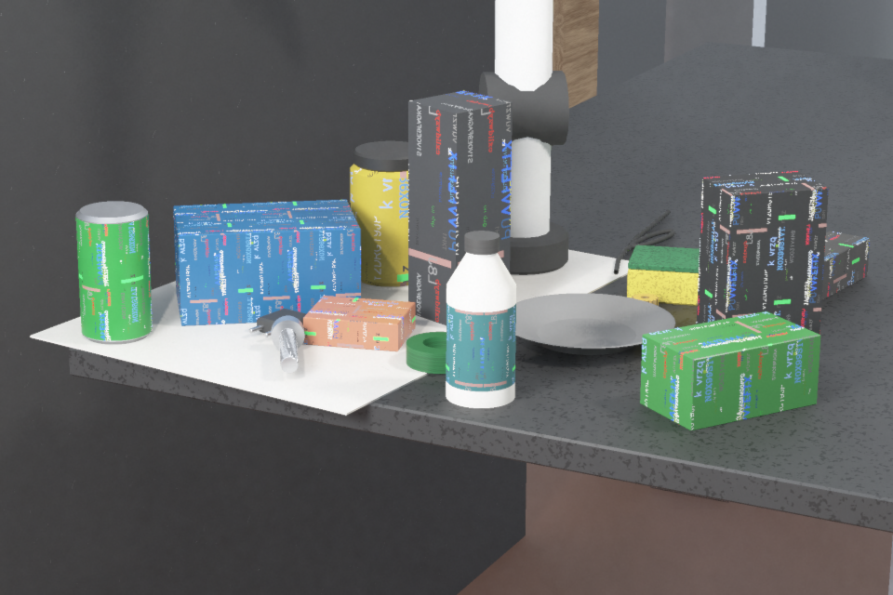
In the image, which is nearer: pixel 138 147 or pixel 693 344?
pixel 693 344

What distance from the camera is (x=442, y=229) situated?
6.671 ft

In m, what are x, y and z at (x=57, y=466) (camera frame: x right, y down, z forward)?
(-0.458, 0.199, 2.541)

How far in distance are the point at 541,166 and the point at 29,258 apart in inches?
24.34

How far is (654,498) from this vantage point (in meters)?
4.026

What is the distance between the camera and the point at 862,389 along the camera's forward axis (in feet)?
6.241

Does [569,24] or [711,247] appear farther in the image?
[569,24]

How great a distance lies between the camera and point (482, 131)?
2.013 metres

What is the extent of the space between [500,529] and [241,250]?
1.799 metres

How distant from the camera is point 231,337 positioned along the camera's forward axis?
2.024 m

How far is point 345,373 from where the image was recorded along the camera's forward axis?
1929 mm

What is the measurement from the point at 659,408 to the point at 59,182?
91.3cm

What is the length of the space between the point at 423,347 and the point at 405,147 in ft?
1.008

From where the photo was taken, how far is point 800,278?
1.949 m

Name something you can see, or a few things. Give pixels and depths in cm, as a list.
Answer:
- plate (589, 322): 205.9 cm

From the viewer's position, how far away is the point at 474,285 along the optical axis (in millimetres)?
1823

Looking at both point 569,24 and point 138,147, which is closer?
point 138,147

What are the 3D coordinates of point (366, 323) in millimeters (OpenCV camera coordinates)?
(-73, 24, 1983)
